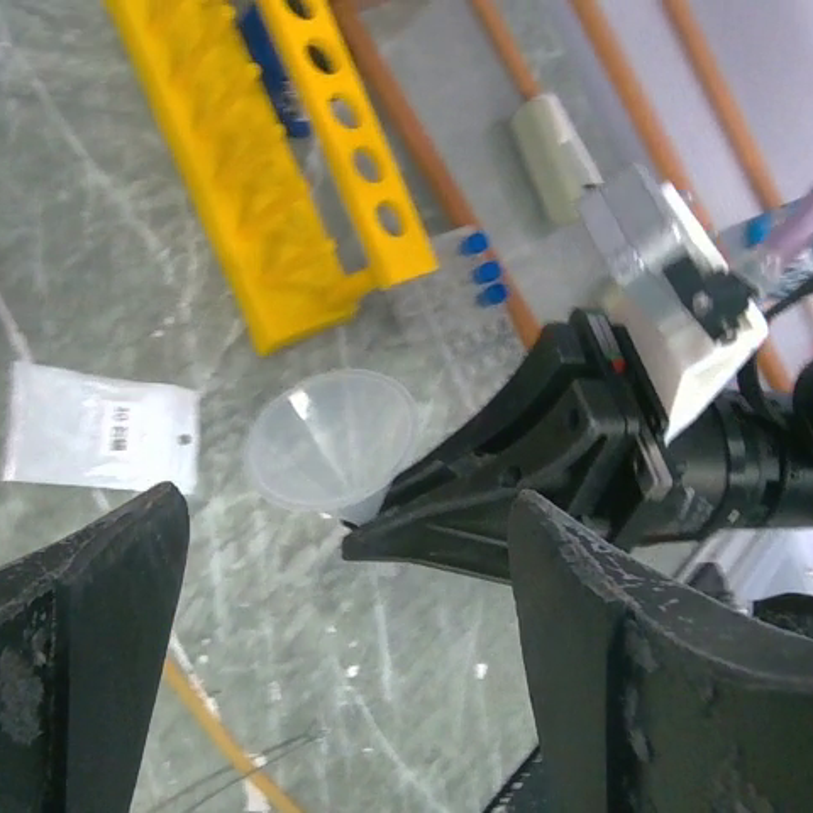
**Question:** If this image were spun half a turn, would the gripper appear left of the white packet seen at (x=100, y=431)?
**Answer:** Yes

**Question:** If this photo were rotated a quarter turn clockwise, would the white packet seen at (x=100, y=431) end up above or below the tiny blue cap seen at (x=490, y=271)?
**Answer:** Above

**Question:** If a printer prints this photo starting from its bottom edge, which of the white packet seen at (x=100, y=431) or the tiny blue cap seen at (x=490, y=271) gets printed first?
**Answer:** The white packet

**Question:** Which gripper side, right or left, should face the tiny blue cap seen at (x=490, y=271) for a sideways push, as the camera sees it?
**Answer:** Right

